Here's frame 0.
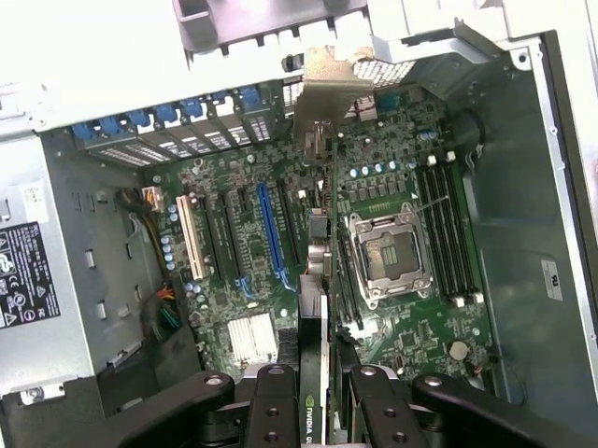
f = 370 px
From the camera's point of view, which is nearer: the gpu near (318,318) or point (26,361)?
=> That's the gpu near (318,318).
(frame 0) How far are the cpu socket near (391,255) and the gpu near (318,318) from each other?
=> Somewhere around 26 cm.
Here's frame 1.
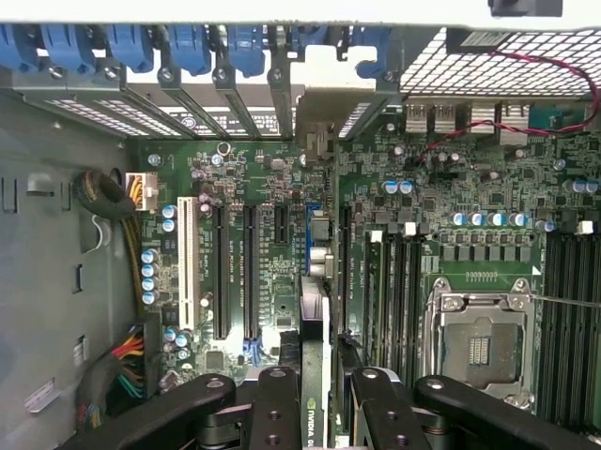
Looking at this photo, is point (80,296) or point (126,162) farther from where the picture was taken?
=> I'd go with point (126,162).
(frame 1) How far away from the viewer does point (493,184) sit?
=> It's 25 cm away.
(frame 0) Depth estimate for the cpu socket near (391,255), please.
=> Its depth is about 38 cm.
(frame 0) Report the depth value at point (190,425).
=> Close to 9 cm.
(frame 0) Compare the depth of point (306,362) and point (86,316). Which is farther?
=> I think point (86,316).
